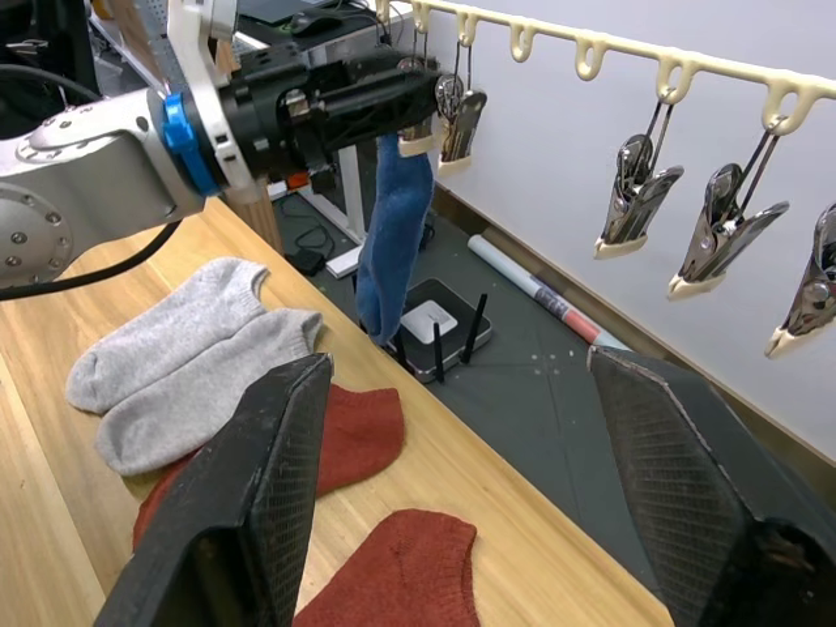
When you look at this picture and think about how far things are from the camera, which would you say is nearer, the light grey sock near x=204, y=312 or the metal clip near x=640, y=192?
The metal clip is nearer.
